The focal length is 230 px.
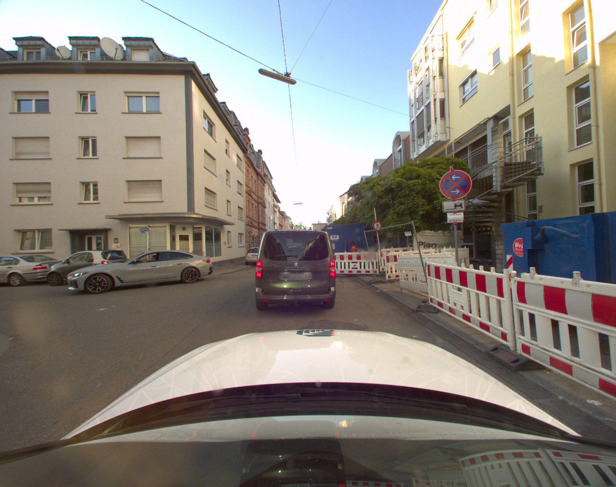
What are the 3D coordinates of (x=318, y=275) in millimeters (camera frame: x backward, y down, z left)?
(-5112, 741, -129)

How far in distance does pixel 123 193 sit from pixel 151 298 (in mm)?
10756

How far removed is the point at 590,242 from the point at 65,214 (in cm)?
2169

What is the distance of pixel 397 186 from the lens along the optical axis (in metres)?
9.91

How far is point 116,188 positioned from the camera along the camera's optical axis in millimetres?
14146

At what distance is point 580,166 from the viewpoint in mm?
8878

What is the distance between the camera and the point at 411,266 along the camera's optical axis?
21.3 ft

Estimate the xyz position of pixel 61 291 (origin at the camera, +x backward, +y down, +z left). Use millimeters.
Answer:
(-8770, 1846, 9541)

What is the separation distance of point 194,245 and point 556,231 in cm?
1712

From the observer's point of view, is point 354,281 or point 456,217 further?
point 456,217

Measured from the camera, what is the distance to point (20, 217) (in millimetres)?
13897

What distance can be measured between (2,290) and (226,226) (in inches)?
492

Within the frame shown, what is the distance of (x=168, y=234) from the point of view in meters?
14.3

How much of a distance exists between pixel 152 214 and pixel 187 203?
2173 mm

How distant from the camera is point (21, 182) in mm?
13914

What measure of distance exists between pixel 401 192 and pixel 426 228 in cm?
215

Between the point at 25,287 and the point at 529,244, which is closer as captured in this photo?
the point at 529,244

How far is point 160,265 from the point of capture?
361 inches

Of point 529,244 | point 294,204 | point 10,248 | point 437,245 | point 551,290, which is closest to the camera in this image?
point 551,290

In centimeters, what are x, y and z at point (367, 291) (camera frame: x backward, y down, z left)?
(-755, 159, -180)

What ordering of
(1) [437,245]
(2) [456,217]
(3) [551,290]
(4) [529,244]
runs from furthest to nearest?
(2) [456,217], (1) [437,245], (4) [529,244], (3) [551,290]

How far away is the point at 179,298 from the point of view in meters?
7.02
